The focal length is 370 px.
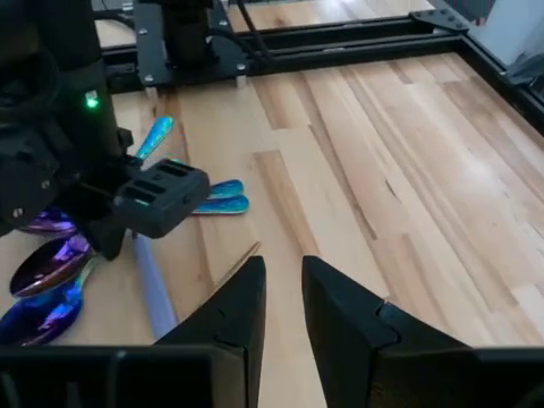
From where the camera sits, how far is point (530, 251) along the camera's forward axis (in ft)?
1.072

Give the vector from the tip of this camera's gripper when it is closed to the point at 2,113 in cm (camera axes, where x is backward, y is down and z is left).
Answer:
(-5.7, -6.2, 13.2)

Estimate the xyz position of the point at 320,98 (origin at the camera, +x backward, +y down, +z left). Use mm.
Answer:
(-441, -126, -57)

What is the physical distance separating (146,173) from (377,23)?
44.1cm

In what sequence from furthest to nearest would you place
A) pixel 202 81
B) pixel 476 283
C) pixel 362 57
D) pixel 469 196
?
pixel 362 57
pixel 202 81
pixel 469 196
pixel 476 283

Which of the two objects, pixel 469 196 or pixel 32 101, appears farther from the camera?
pixel 469 196

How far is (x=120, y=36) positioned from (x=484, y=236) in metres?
0.508

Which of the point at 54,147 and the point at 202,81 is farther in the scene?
the point at 202,81

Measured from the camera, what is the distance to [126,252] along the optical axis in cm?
29.9

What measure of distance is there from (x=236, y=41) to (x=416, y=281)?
314mm

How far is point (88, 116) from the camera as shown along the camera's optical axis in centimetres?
20.6

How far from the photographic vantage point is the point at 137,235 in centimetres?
30.4

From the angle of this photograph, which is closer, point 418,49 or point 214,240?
point 214,240

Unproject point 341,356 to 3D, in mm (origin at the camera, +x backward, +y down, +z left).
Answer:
(-75, 31, -14)

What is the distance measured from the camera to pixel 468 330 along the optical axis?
27.9 centimetres

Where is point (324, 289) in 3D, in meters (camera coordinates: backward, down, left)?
(-0.083, 0.019, -0.012)

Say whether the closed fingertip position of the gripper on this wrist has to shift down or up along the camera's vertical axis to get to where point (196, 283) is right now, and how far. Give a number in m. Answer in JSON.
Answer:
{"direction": "down", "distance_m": 0.044}

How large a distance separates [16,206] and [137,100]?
0.271 metres

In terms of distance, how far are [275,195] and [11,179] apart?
0.712 feet

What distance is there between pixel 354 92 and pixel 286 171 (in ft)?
0.524

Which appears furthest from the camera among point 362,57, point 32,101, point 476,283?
point 362,57

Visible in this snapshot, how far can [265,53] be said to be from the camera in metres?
0.455

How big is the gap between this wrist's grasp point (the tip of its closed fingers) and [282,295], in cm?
18.4

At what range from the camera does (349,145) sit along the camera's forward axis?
39.4 cm

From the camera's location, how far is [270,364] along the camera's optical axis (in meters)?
0.254

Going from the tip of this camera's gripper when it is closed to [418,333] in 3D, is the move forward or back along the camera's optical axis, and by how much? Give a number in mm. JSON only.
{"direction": "back", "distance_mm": 46}

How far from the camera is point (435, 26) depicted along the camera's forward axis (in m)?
0.519
